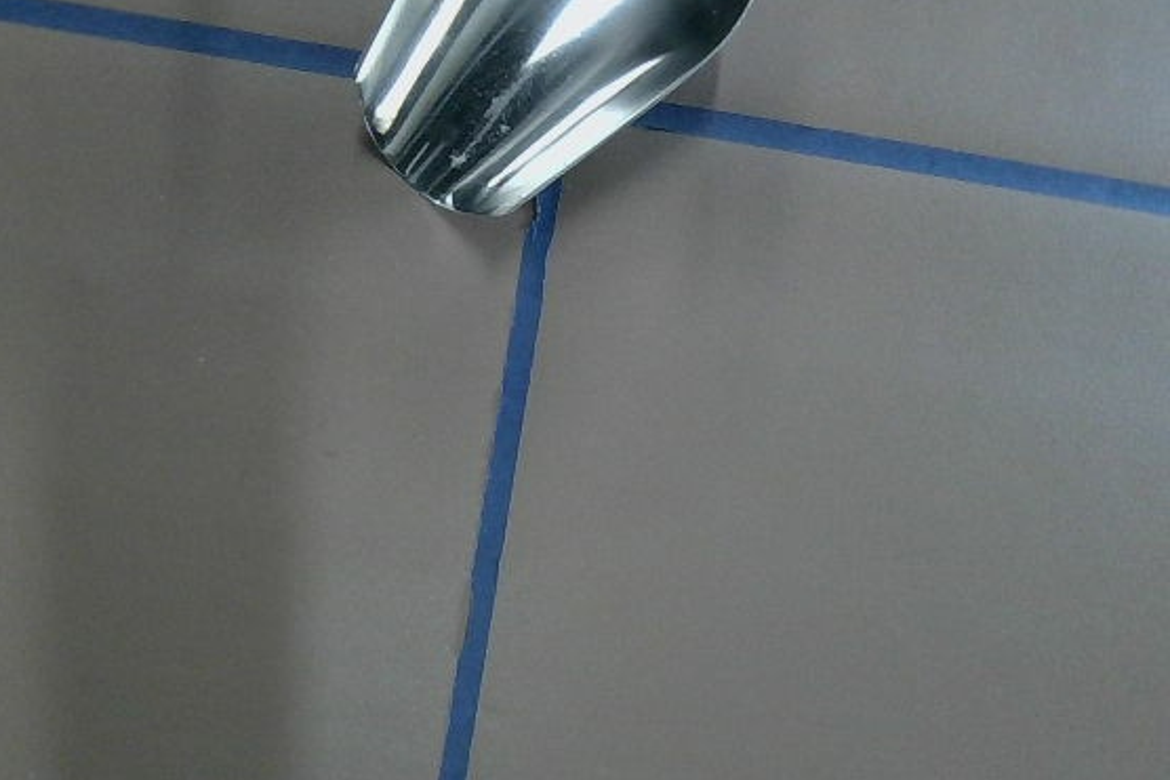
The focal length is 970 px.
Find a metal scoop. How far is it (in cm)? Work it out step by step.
Pixel: (560, 1)
Edge pixels: (371, 45), (718, 45)
Span in the image = 718 − 371 = 347 px
Actual span ≈ 11.4 cm
Distance from the camera = focal length × actual span / span in the image = 970 × 11.4 / 347 = 31.9 cm
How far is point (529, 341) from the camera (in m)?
0.35
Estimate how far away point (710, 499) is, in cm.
36.1
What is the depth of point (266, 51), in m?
0.34
